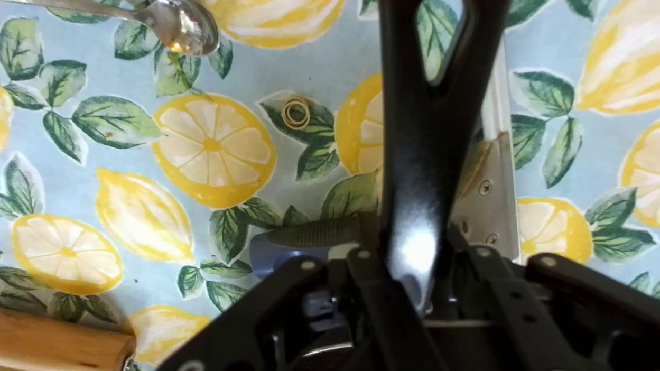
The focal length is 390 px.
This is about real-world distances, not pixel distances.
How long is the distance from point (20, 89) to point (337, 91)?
0.602 ft

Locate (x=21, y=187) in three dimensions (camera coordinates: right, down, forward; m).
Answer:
(-0.203, 0.002, 0.258)

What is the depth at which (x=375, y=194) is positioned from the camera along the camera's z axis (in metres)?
0.245

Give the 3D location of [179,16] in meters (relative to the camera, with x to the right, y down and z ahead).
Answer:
(-0.074, -0.083, 0.193)

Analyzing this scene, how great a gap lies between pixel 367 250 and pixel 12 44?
0.749 ft

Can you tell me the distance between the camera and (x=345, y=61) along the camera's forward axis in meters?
0.214

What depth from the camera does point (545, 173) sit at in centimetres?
23.3

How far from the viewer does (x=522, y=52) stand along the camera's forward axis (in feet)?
0.670

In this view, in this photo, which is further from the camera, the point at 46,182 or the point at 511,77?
the point at 46,182

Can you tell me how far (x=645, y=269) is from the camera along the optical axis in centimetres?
26.0

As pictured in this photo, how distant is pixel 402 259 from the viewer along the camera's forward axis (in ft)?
0.440

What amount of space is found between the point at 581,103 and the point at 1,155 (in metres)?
0.350

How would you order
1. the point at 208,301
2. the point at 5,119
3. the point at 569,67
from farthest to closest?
1. the point at 208,301
2. the point at 5,119
3. the point at 569,67

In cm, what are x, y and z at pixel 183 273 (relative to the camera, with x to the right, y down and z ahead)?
(-10.7, 6.4, 28.4)

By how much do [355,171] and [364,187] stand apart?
1.3 cm

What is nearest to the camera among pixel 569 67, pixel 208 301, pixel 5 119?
pixel 569 67

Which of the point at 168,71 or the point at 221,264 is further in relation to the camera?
the point at 221,264

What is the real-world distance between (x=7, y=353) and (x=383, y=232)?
12.46 inches

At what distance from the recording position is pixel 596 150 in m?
0.225

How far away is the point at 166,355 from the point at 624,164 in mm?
363

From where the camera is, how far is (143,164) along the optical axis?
0.245m

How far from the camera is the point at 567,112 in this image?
0.709 feet

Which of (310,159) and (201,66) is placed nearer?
(201,66)
